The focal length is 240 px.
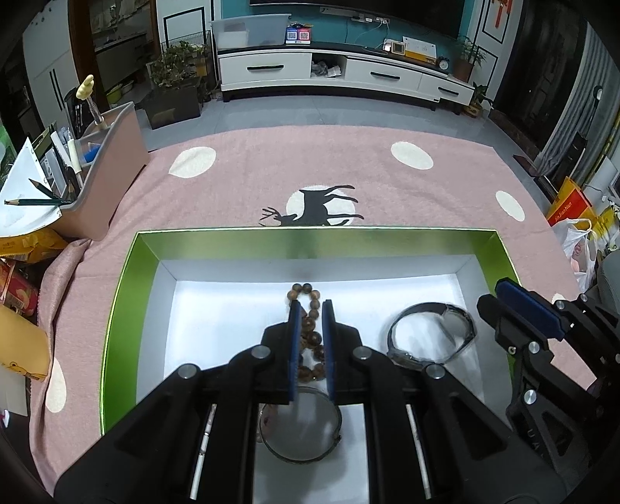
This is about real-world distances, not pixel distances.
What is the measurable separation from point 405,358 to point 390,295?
58 millimetres

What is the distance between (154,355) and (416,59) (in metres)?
2.242

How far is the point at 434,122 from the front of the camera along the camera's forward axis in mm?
1433

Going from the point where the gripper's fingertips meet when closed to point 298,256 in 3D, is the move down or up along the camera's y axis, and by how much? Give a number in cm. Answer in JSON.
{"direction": "up", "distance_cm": 2.8}

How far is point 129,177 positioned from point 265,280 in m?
0.257

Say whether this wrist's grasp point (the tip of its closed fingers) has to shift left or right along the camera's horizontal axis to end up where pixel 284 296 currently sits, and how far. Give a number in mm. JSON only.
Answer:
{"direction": "left", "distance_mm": 20}

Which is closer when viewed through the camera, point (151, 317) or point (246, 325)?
point (151, 317)

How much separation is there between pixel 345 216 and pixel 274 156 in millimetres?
131

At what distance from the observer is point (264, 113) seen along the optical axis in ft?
4.157

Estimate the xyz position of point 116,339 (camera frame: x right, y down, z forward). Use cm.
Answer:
(-11.3, 5.5, 9.7)

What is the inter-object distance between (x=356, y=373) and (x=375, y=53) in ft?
6.010

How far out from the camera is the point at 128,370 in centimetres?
10.1

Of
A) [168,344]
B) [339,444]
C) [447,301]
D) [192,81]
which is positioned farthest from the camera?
[192,81]

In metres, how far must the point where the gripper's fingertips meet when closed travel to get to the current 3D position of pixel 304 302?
0.055

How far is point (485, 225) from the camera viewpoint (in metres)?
0.256

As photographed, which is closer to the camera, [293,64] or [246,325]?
[246,325]

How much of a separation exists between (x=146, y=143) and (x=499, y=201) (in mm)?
1626

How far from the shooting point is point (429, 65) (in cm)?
130.4

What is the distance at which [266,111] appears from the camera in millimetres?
1281

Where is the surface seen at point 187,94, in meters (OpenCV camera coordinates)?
(-0.752, -0.925, 1.103)

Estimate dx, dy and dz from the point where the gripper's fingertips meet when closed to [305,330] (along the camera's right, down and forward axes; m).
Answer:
(-0.003, 0.028, 0.038)

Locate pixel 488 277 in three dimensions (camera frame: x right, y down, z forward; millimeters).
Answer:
(152, 27, 159)

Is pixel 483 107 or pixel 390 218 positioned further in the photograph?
pixel 483 107

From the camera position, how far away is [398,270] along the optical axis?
19.0 cm

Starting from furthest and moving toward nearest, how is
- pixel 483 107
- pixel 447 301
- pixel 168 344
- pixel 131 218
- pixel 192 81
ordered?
1. pixel 483 107
2. pixel 192 81
3. pixel 131 218
4. pixel 447 301
5. pixel 168 344

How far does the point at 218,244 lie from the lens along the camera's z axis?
0.145 metres

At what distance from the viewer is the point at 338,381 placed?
0.069 metres
